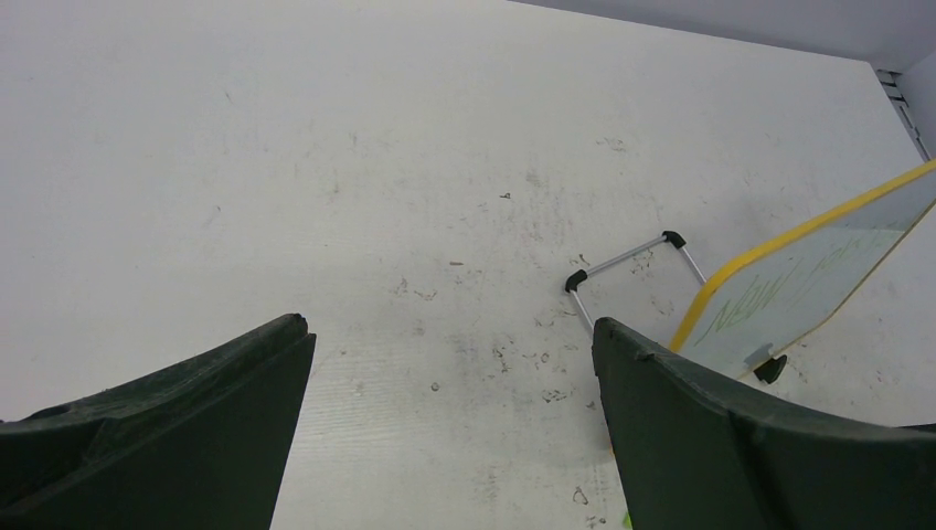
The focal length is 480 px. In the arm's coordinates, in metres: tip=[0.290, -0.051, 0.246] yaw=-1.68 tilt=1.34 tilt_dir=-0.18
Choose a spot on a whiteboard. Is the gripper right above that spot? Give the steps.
Whiteboard: at (775, 293)
Going straight down, the gripper lands at: (375, 423)
Offset right in the picture ≈ 0.231 m
Offset up in the picture ≈ 0.070 m
Picture right, in the arm's axes = (cos(yaw), sin(yaw)) = (cos(-1.68), sin(-1.68)) = (-0.109, -0.994)
Picture up, in the arm's axes = (-sin(yaw), cos(yaw)) = (0.994, -0.109)
Move = offset right × picture right + offset up × picture up = 0.231 × (-0.109, -0.994) + 0.070 × (0.994, -0.109) = (0.044, -0.237) m
Target = tip + move = (0.290, -0.051) + (0.044, -0.237) = (0.334, -0.288) m
Length of the move = √(0.044² + (-0.237)²) = 0.241 m
Lined up (within 0.02 m)? 0.241 ≥ 0.02, so no
